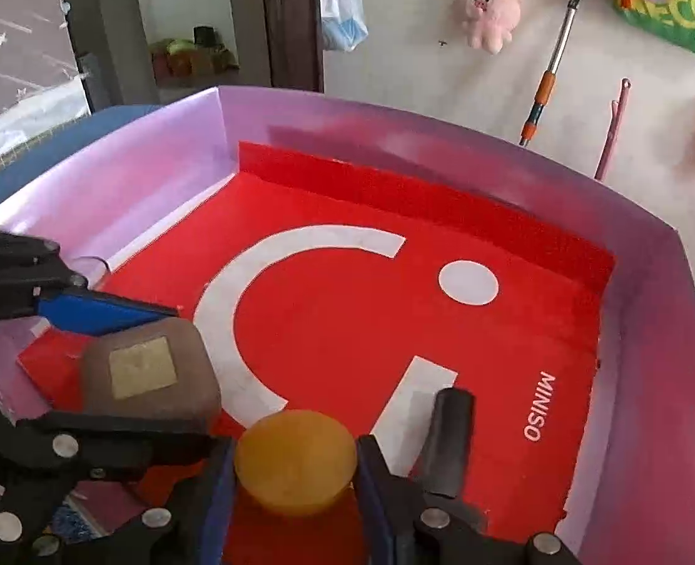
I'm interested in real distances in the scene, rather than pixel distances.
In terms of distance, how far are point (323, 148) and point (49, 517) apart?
24.2cm

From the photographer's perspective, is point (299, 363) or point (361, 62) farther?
point (361, 62)

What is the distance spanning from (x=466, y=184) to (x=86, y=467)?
0.22 m

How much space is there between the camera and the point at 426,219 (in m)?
0.23

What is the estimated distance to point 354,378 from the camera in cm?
15.6

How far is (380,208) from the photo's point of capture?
0.775ft

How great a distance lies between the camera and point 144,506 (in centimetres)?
10.6

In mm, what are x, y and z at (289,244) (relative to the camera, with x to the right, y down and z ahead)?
(-32, -22, 216)

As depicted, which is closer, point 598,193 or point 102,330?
point 102,330

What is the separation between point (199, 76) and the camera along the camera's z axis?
3660 mm

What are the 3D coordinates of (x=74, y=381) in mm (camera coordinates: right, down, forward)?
(-127, 42, 142)

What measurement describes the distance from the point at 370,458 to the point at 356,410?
46 millimetres

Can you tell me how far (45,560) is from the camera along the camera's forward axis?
0.138 ft

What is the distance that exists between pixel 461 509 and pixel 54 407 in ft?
0.56

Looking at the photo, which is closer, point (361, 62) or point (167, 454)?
point (167, 454)

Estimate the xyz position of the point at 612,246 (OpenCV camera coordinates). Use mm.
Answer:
(146, -27, 174)

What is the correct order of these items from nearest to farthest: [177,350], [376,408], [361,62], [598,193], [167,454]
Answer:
[167,454]
[177,350]
[376,408]
[598,193]
[361,62]

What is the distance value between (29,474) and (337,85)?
146.1 cm

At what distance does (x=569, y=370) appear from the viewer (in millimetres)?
156

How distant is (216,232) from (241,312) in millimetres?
72

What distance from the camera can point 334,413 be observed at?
14.3 centimetres

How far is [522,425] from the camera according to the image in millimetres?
138

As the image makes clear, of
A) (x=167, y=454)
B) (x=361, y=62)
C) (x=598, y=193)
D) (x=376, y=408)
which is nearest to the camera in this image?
(x=167, y=454)
